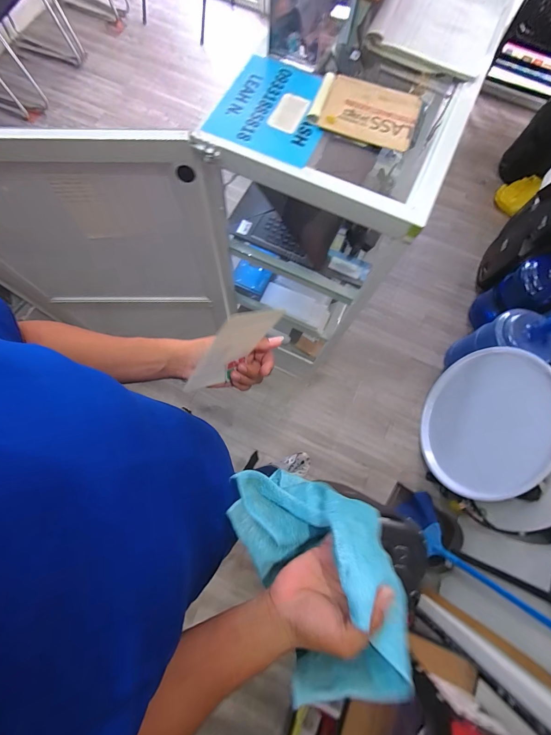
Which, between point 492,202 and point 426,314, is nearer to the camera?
point 426,314

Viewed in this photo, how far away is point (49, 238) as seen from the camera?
677 mm

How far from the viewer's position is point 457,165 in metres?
1.768

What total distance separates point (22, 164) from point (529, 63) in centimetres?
268.1

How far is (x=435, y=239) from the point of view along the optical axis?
170.2 centimetres

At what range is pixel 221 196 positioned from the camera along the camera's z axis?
59.2cm

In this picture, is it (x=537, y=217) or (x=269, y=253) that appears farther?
(x=537, y=217)

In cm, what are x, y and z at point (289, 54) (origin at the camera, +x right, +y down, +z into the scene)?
(2.3, -56.3, 55.3)

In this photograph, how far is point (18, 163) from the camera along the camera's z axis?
19.18 inches

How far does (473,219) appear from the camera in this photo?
5.764 feet

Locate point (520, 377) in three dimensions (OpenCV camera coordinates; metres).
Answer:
(0.888, 0.041, 1.108)

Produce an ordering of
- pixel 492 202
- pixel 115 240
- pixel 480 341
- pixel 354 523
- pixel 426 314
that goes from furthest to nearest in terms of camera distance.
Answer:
pixel 492 202 > pixel 426 314 > pixel 480 341 > pixel 115 240 > pixel 354 523

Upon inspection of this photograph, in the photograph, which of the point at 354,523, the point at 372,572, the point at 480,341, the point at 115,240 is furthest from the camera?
the point at 480,341

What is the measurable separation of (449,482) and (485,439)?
8.53 inches

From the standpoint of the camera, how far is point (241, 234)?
733 mm

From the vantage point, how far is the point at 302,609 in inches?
11.77

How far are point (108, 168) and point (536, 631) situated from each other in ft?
5.185

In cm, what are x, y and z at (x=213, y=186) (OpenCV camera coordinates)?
(-11.9, -34.1, 56.5)

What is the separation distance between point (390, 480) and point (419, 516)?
180mm

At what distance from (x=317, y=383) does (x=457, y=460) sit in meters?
0.653

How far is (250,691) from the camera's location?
1.142 m

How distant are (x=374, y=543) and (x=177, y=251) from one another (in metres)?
0.757

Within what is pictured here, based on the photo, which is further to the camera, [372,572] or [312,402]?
[312,402]
